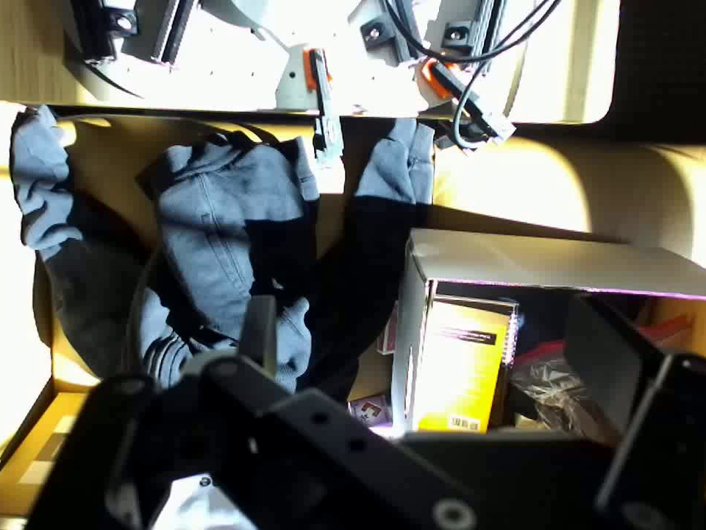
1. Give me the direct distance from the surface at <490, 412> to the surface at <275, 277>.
33.9cm.
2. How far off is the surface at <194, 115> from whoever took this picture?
88.8cm.
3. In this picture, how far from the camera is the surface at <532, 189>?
87.5cm.
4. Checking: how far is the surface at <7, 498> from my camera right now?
69.3cm.
